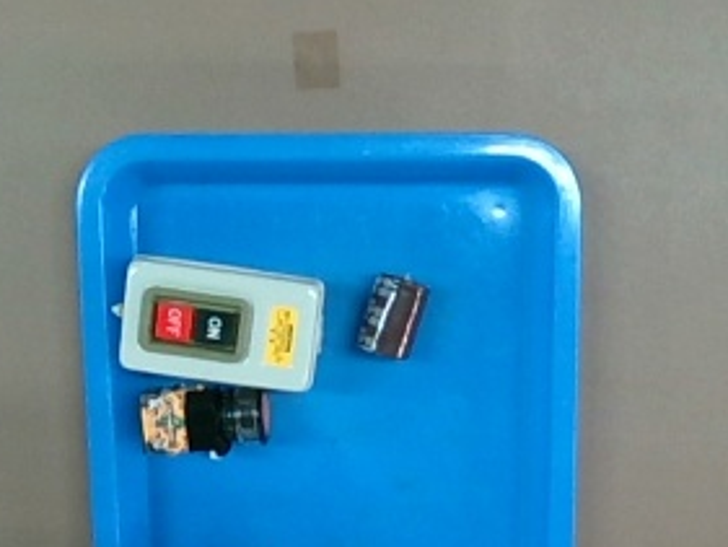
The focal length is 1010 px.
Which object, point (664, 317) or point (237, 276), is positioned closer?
point (237, 276)

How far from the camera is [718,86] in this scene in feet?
1.849

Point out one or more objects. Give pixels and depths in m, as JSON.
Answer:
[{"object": "blue tray", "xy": [532, 436], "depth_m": 0.557}]

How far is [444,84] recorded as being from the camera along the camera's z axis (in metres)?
0.561

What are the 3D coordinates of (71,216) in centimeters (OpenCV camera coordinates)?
(-15.9, -3.0, 55.9)

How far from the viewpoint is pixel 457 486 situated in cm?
56.7

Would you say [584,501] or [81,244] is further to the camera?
[584,501]

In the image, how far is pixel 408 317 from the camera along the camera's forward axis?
54.1cm

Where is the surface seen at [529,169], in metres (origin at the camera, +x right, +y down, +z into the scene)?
(0.088, -0.053, 0.542)

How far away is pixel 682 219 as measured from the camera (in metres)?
0.565

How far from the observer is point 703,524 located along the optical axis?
22.46 inches

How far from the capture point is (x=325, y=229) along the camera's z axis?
56.1 centimetres

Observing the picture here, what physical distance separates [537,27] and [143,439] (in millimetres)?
309

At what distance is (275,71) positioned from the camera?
559 millimetres

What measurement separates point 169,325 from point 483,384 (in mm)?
178

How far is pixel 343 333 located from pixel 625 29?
224mm

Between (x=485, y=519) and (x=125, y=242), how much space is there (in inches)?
10.00
